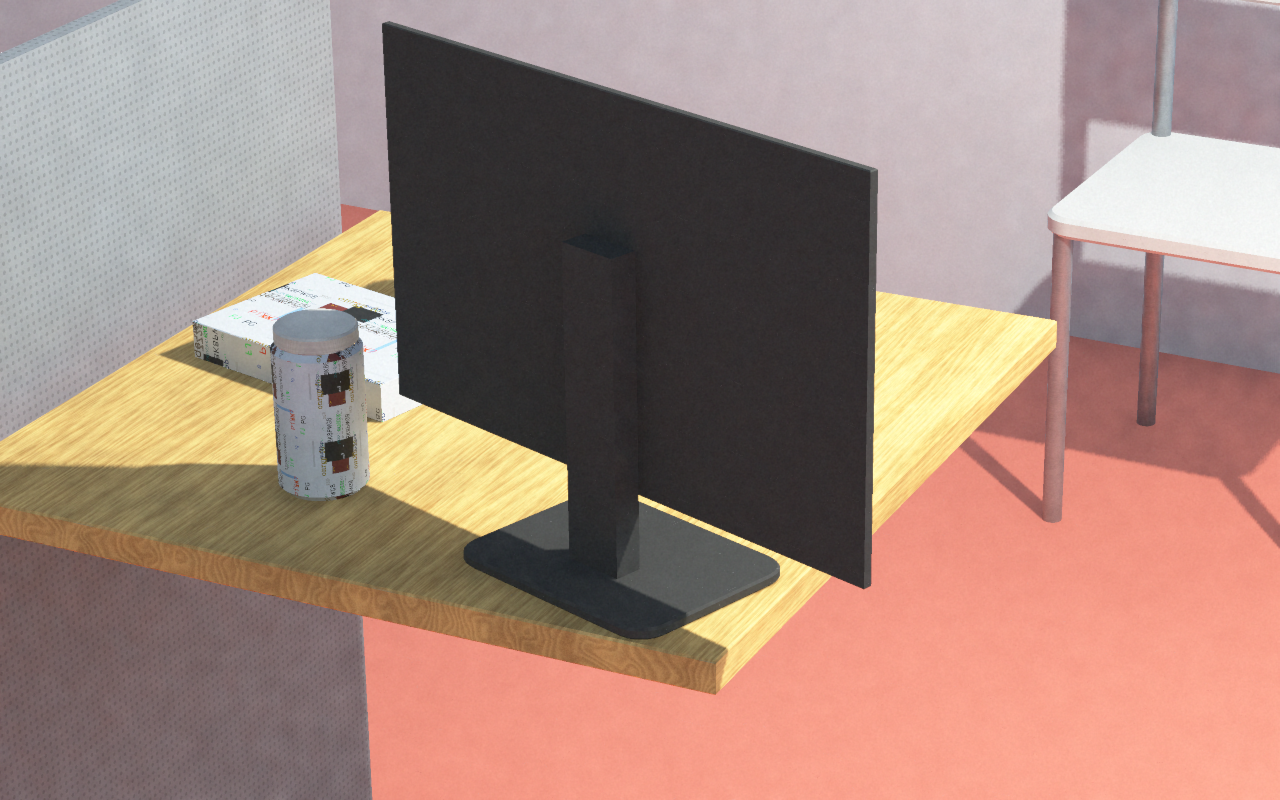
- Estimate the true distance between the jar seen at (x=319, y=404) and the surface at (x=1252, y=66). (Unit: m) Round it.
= 2.6
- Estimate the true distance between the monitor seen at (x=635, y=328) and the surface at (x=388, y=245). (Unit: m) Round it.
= 0.8
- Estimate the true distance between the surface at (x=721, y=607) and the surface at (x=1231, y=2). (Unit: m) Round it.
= 2.6
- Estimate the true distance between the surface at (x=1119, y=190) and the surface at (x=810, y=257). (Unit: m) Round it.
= 2.2
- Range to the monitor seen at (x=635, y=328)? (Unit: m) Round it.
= 2.5
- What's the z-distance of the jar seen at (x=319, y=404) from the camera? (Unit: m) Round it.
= 2.7
